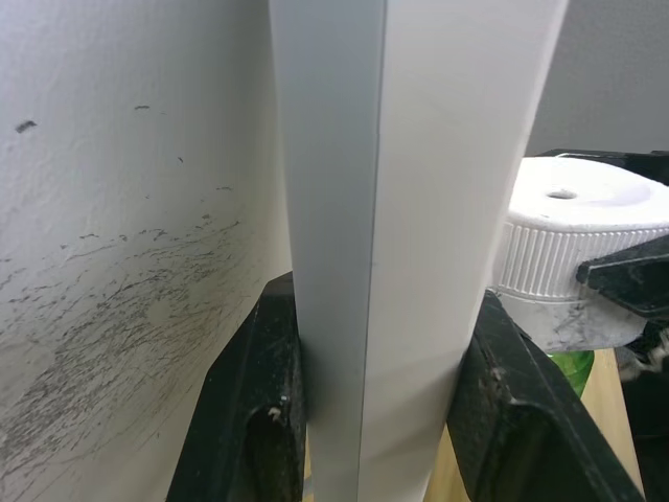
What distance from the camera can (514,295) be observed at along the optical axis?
10.8 cm

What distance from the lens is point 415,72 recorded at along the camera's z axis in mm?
47

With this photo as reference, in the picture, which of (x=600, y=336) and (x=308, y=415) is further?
(x=600, y=336)

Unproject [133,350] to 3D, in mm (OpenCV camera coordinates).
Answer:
(-55, 27, 112)

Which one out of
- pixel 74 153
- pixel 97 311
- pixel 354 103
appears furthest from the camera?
pixel 97 311

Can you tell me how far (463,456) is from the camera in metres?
0.070

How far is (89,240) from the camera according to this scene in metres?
0.085

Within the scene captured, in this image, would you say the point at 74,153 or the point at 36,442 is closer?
the point at 74,153

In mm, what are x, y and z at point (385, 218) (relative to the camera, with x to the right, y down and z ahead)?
(6, -4, 53)

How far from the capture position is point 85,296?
9.0 cm

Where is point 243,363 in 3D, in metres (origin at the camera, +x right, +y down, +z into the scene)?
(-0.014, 0.017, 0.063)

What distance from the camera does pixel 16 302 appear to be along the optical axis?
7.6 cm

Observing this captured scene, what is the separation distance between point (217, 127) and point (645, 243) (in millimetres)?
107

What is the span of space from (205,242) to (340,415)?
6.9 centimetres

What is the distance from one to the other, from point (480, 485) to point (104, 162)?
89 millimetres

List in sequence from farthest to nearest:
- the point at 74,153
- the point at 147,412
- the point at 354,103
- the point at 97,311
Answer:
the point at 147,412 → the point at 97,311 → the point at 74,153 → the point at 354,103

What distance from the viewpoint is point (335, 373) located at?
2.66 inches

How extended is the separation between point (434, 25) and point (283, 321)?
0.157 feet

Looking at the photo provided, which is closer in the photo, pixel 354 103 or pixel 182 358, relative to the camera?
pixel 354 103

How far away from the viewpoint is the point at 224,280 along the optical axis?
137 millimetres

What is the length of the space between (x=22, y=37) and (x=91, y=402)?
0.085 meters

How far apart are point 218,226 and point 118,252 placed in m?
0.033

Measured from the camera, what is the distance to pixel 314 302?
0.206 ft
